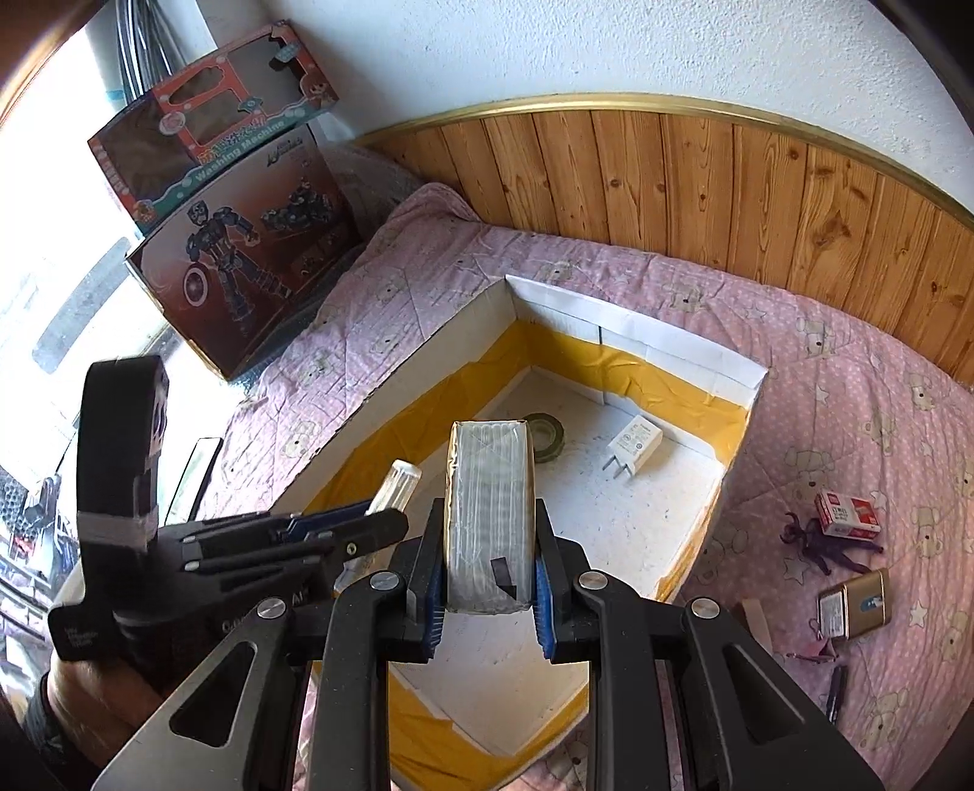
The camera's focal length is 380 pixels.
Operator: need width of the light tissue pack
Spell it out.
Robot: Twenty-four millimetres.
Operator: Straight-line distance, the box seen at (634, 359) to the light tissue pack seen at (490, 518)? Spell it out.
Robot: Two hundred nineteen millimetres.
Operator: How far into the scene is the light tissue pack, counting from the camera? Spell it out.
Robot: Ninety-four millimetres.
